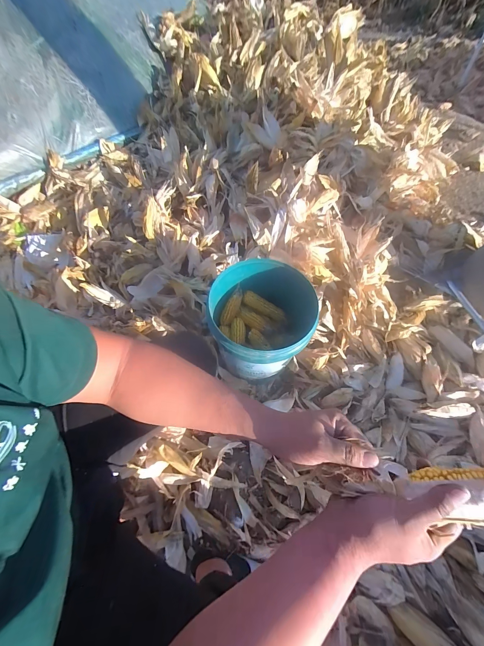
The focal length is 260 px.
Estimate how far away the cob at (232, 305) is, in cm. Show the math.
Edge pixels: (239, 285), (221, 325)
Actual span ≈ 14.8 cm
Span in the image = √((239 − 221)² + (325 − 285)²) = 44 px
Depth = focal length × actual span / span in the image = 260 × 14.8 / 44 = 87.5 cm
